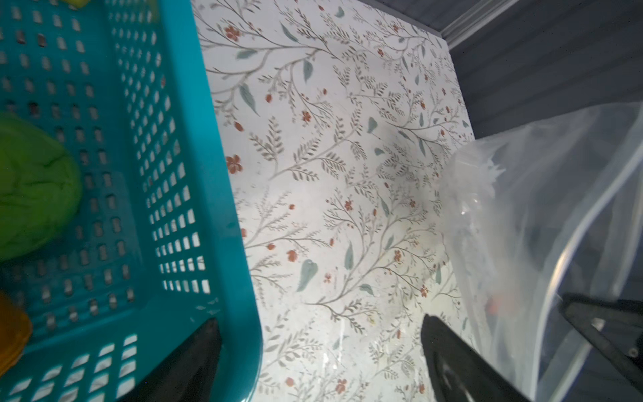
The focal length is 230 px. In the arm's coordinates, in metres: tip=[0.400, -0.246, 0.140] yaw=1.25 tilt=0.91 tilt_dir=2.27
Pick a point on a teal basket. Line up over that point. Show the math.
Teal basket: pixel (144, 270)
Spot straight below the gripper: (238, 300)
Gap right in the image ~ -0.068 m
Gap up in the image ~ 0.024 m
Image right, in the arm's axes = (cos(yaw), sin(yaw)) = (cos(1.25), sin(1.25)) = (0.315, 0.949)
Image up, in the arm's axes = (-sin(yaw), cos(yaw)) = (-0.949, 0.315)
Move = gap right * image right + gap up * image up = -0.068 * (0.315, 0.949) + 0.024 * (-0.949, 0.315) = (-0.044, -0.057) m
New position = tip + move = (0.400, -0.246) + (-0.044, -0.057) = (0.356, -0.303) m
Length of the move = sqrt((-0.044)**2 + (-0.057)**2) = 0.072 m
Already lined up (within 0.02 m)? 0.072 >= 0.02, so no
